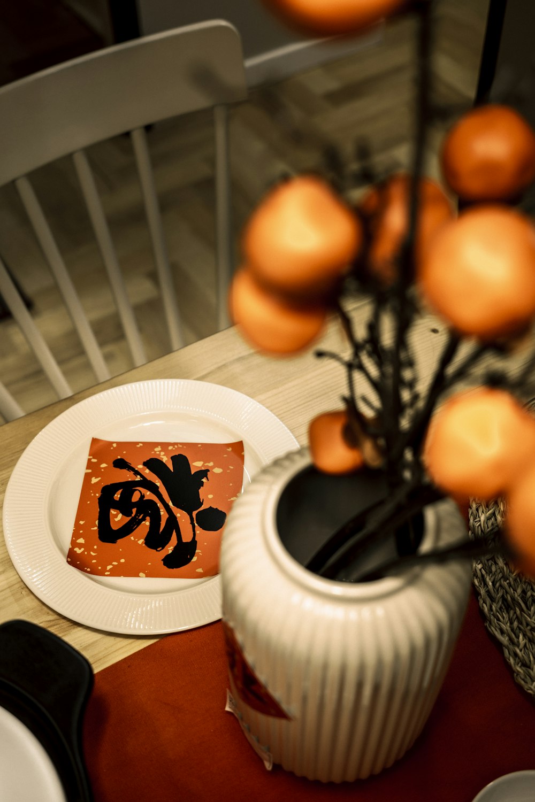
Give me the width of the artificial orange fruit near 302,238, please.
about 5.6 centimeters

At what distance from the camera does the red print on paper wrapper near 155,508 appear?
about 100.9 centimeters

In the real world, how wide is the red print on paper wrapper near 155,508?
about 16.5 centimeters

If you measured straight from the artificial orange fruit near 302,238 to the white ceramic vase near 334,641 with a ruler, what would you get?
about 26.2 centimeters

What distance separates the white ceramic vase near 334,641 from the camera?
about 68.6 centimeters

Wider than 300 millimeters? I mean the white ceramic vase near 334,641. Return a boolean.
false

